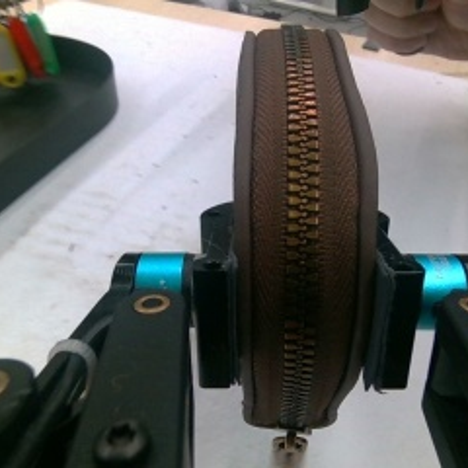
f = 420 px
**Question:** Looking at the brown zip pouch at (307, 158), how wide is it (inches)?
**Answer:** 1.0in.

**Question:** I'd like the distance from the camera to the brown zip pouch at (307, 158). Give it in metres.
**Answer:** 0.074m.

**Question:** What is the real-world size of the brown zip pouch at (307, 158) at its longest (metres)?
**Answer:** 0.091m.

